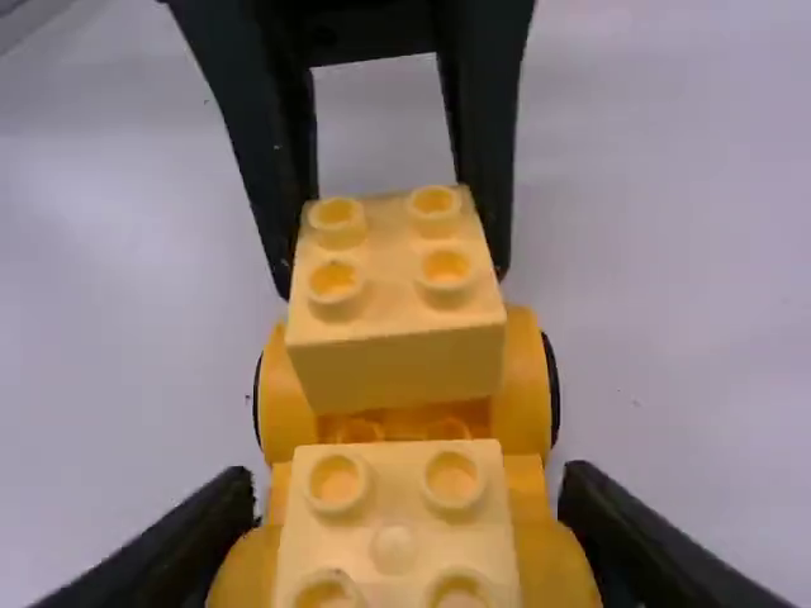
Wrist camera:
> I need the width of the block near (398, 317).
3.2 centimeters
